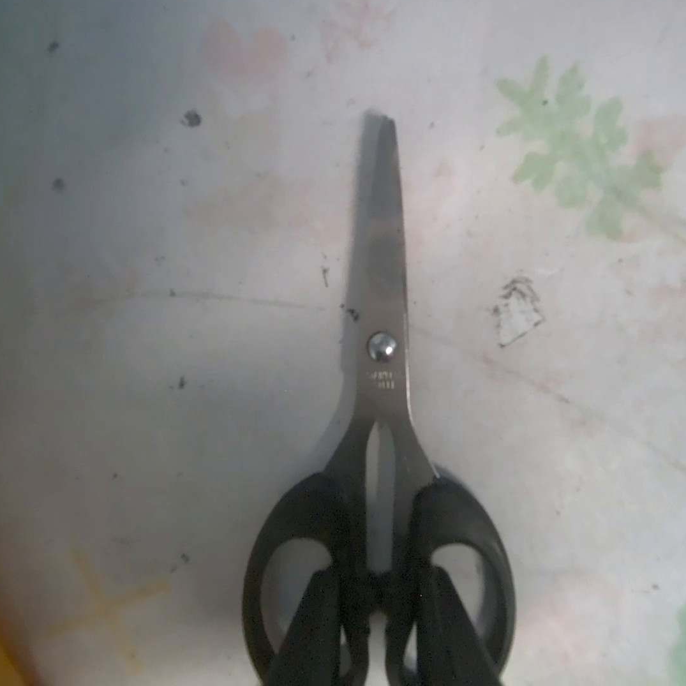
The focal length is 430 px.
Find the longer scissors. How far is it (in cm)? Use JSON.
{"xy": [439, 517], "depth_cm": 8.8}
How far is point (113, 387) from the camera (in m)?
0.09
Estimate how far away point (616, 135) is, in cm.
8.1
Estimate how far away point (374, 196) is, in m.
0.08
